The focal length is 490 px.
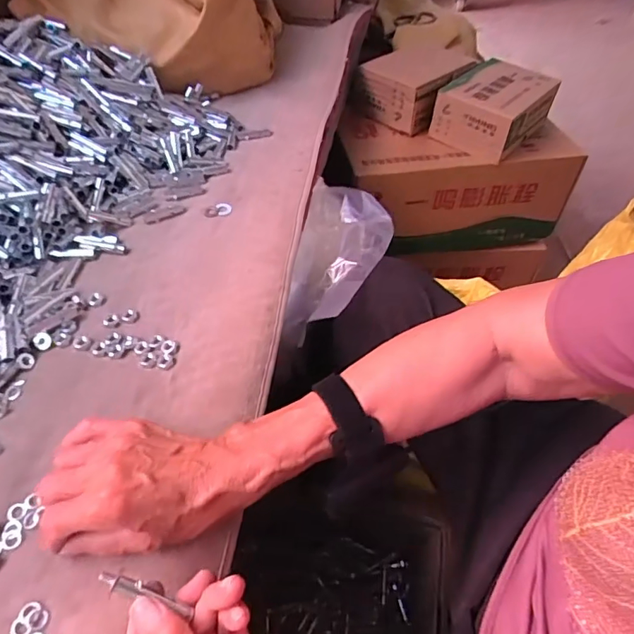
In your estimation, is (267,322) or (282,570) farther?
(282,570)

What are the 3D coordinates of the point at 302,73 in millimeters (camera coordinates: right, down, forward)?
(-22, -362, 730)

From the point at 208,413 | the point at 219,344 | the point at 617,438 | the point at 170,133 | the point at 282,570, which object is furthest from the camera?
the point at 282,570

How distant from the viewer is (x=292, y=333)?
52.3 cm

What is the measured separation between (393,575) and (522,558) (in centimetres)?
37.1

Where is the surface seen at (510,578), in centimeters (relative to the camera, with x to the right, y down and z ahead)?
(13.5, 18.3, 34.3)

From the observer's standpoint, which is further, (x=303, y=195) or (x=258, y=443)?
(x=303, y=195)

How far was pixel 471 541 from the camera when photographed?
1.385 feet

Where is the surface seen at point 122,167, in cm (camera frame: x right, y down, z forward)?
(-21.8, -16.7, 54.9)

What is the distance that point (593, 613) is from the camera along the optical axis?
0.265 metres

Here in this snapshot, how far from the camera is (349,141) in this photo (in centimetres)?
79.7

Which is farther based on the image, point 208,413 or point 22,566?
point 208,413

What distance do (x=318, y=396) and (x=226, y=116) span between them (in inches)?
18.03

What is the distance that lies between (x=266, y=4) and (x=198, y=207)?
0.437m

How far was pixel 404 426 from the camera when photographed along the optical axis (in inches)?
13.20

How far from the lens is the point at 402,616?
63.3cm

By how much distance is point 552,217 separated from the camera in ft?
2.778

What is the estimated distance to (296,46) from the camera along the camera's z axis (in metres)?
0.763

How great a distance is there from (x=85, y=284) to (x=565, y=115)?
161.0 centimetres

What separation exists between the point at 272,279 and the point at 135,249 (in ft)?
0.484

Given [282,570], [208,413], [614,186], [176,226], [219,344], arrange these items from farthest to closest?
[614,186] → [282,570] → [176,226] → [219,344] → [208,413]

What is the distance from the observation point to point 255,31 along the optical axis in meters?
0.682

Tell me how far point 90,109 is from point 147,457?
0.435 m
